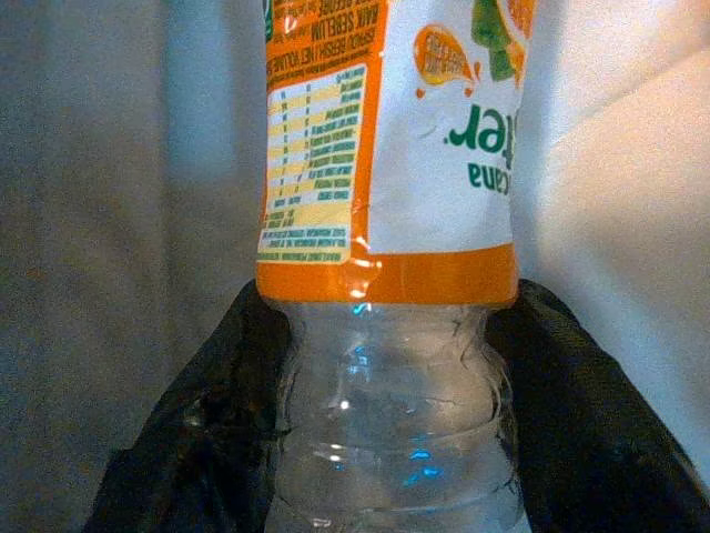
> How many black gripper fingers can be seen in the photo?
There are two black gripper fingers.
> what is distance of the point at [569, 154] to the camera
No need to be exact.
Approximately 4 inches.
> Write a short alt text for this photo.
An upside-down clear plastic bottle with an orange and white label sits between two black gripper fingers.
> How far is the point at [334, 409] away from the point at [616, 178]? No need to be exact.
Approximately 3 inches.
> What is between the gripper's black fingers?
A clear plastic bottle
